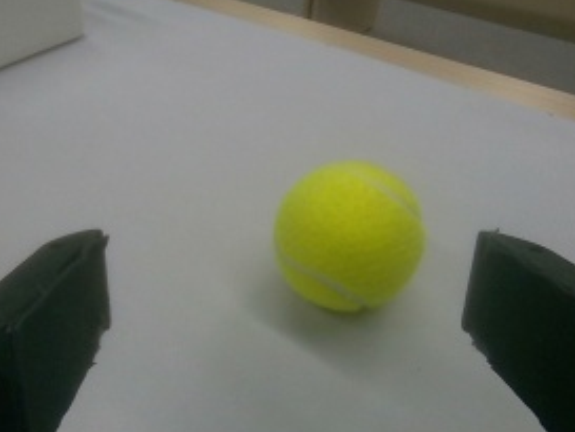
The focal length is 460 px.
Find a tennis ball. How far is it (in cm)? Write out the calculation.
Location: (348, 220)
Edges: (274, 236), (424, 236)
Size in the image = 424 − 274 = 150 px
Actual size ≈ 6.3 cm
Distance from the camera = focal length × actual size / size in the image = 460 × 6.3 / 150 = 19.3 cm
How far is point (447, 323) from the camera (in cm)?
22.1
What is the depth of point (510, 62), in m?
2.00
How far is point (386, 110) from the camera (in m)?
0.36
